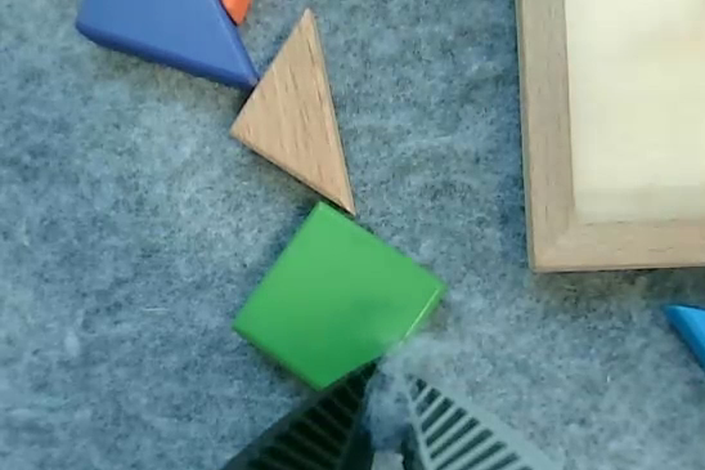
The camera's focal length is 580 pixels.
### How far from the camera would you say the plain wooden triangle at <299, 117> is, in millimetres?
about 134 mm

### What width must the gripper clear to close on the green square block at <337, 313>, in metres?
about 0.033 m

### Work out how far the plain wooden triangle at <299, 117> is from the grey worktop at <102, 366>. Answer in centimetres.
about 7.6 cm

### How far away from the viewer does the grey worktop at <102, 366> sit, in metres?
about 0.141 m

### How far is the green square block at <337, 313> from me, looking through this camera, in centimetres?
about 12.9 cm

